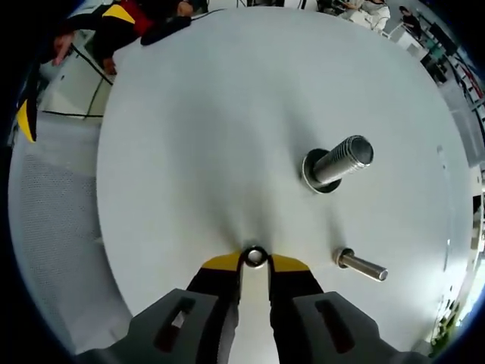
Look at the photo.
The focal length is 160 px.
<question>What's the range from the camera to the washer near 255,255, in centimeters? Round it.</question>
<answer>~12 cm</answer>
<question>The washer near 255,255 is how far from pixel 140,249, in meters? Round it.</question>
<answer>~0.11 m</answer>
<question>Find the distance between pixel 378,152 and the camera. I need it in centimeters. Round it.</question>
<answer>~13 cm</answer>
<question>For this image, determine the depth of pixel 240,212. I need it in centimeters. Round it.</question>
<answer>~13 cm</answer>
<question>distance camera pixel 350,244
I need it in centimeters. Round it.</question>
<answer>~12 cm</answer>
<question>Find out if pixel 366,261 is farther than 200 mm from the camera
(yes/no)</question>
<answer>no</answer>
